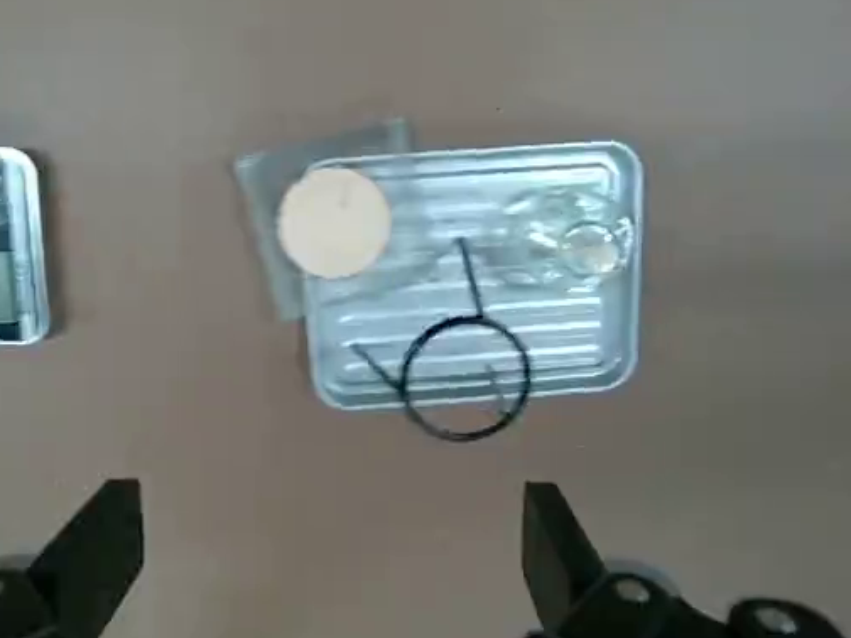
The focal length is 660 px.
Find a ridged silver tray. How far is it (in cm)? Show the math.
Position in the image: (579, 333)
Edge pixels: (305, 286), (639, 266)
Span in the image = sqrt((639 - 305)**2 + (286 - 266)**2) = 335 px
Actual span ~ 25.7 cm
Distance = focal length * actual span / span in the image = 660 * 25.7 / 335 = 50.6 cm
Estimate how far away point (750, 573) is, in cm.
58.4
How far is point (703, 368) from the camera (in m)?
0.538
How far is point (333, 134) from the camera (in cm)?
48.5
